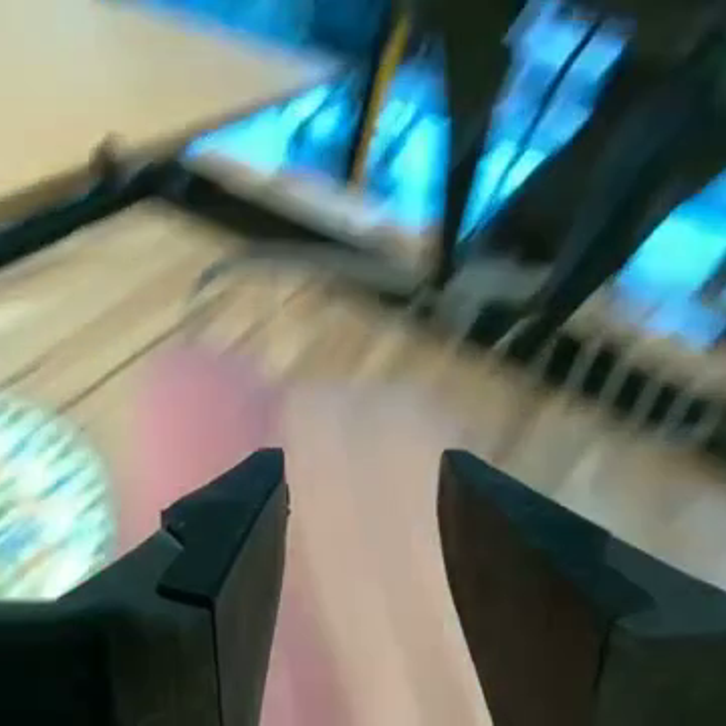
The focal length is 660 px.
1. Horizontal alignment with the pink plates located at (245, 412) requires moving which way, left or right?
Left, as far as I can tell.
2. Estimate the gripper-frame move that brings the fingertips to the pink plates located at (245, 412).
It's 4.2 cm to the left, 13.3 cm down and 33.1 cm forward in the gripper's frame.
